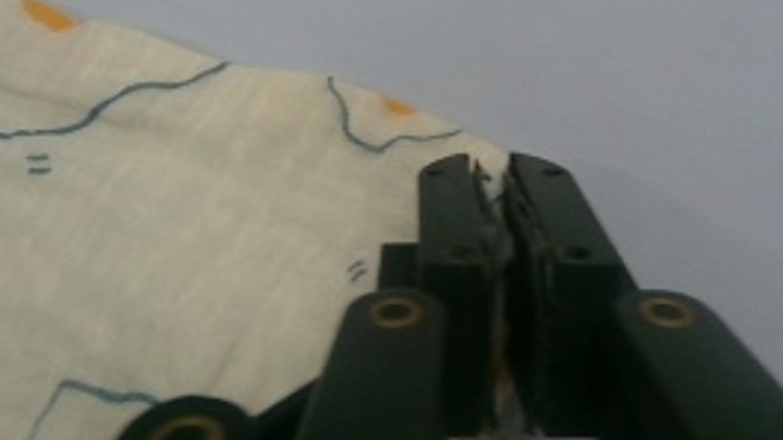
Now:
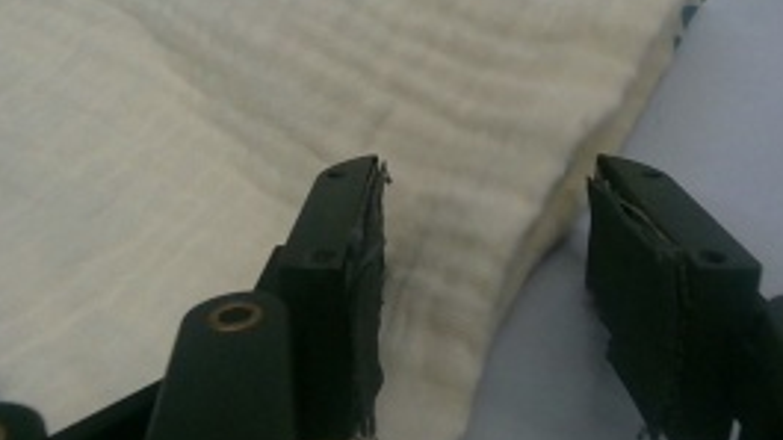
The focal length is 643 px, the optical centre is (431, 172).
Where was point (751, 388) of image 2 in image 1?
on the gripper
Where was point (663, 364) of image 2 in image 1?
on the gripper
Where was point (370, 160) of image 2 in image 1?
on the gripper
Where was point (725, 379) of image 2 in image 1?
on the gripper
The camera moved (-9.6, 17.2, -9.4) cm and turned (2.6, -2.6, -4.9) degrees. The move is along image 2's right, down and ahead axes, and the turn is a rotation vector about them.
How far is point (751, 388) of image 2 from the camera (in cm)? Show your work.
Match in image 1: it moves with the camera, so can't triangulate
Depth ≈ 6.7 cm
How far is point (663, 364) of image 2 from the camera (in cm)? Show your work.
Match in image 1: it moves with the camera, so can't triangulate
Depth ≈ 7.3 cm
